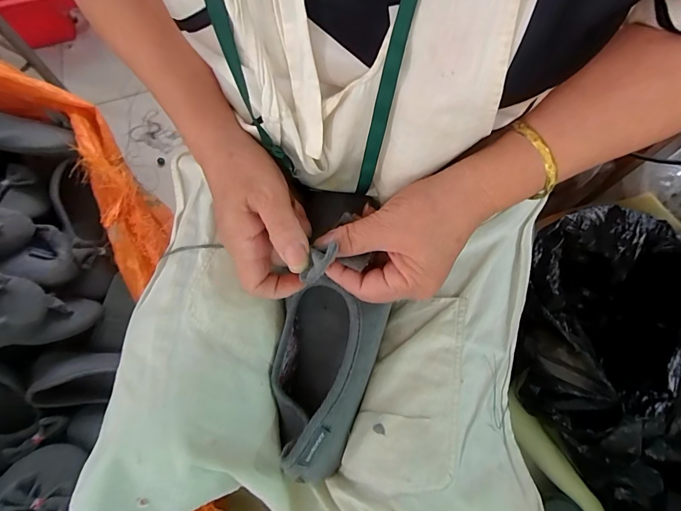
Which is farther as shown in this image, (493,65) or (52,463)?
(52,463)

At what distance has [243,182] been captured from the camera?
26.4cm

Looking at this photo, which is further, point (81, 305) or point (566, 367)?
point (81, 305)

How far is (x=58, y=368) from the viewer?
1.736 feet

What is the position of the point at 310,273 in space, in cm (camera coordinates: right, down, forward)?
(-2.1, 1.3, 26.6)

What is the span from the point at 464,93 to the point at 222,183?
0.564 ft

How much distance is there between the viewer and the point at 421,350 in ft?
1.022

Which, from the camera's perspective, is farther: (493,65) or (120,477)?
(120,477)

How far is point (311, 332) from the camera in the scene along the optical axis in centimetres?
34.3

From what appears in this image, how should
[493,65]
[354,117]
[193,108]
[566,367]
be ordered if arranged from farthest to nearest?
[566,367]
[193,108]
[354,117]
[493,65]

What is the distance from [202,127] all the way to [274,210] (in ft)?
0.274

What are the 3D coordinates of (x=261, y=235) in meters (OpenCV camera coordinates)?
(-0.058, -0.015, 0.278)

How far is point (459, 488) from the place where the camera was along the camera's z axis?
0.270m

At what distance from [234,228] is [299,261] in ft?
0.168

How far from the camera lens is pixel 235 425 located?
289 mm

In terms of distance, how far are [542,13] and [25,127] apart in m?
0.694

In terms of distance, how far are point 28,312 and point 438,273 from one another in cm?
52.2

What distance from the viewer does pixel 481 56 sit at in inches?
6.56

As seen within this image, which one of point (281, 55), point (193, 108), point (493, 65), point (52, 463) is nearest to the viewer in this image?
point (493, 65)

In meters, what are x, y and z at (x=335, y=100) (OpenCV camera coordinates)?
(-0.003, -0.090, 0.219)

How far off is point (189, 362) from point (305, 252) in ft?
0.412

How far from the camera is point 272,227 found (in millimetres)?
262

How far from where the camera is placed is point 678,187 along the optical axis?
0.611 metres
